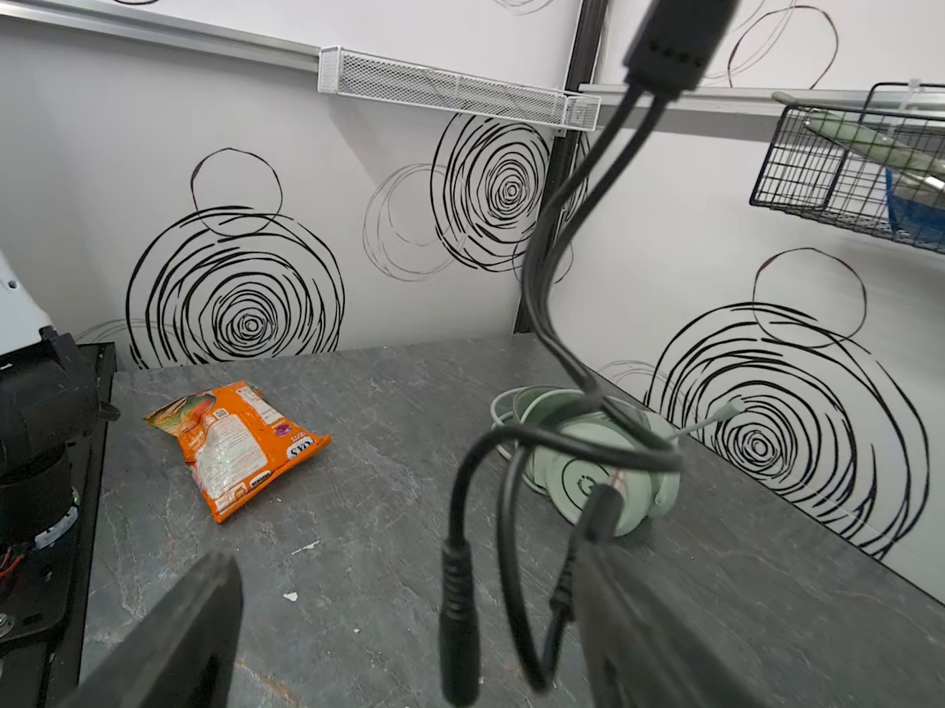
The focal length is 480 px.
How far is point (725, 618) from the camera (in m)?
0.409
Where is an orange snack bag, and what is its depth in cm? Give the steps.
Pixel: (237, 440)
Endpoints: (209, 391), (273, 480)
Span in pixels = √((273 − 209)² + (480 − 391)²) = 110 px
Actual span ≈ 11.4 cm
Distance = focal length × actual span / span in pixels = 480 × 11.4 / 110 = 49.7 cm
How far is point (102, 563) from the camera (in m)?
0.373
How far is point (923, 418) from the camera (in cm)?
50.4
